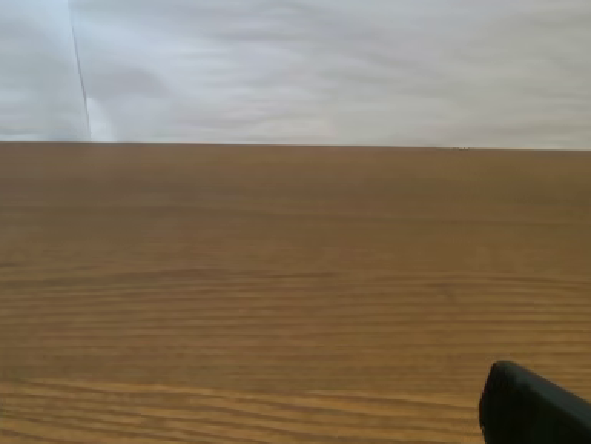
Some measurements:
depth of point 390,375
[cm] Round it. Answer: roughly 33 centimetres
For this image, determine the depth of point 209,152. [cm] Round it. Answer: roughly 62 centimetres
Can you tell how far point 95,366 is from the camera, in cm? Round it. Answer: roughly 32 centimetres
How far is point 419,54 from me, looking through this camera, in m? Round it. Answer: roughly 0.59 metres
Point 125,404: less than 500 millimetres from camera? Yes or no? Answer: yes
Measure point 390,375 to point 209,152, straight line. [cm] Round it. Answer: roughly 38 centimetres
